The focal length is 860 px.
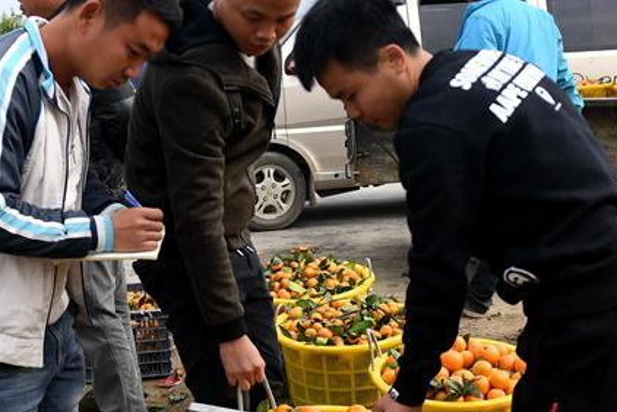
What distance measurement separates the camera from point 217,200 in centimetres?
279

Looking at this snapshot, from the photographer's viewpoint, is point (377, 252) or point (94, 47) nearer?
point (94, 47)

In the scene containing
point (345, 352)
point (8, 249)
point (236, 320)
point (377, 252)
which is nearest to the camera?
point (8, 249)

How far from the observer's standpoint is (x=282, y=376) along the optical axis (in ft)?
11.3

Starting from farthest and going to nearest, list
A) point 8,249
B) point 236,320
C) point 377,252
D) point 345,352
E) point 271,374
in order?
point 377,252
point 345,352
point 271,374
point 236,320
point 8,249

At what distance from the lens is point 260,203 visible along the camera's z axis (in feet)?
32.6

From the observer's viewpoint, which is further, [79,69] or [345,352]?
[345,352]

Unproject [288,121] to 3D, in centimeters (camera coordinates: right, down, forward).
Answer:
(-21, -90, 951)

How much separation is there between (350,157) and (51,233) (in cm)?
585

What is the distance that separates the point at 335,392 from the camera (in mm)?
4394

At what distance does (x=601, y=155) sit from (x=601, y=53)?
7.72 metres

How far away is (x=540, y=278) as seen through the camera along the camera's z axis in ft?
7.69

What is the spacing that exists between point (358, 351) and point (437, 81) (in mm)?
2196

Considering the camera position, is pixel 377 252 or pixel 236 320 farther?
pixel 377 252

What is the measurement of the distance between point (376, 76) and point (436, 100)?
0.63ft

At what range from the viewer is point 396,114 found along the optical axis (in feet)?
8.01

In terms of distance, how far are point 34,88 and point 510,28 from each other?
11.0 feet

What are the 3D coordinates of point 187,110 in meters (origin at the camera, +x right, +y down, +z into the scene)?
(-0.37, -0.29, 2.72)

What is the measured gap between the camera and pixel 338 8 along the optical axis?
2.36 metres

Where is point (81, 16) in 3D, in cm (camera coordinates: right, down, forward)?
(-62, -51, 243)

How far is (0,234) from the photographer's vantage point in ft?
7.27

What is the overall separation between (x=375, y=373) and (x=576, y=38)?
7044 mm

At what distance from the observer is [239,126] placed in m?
2.88
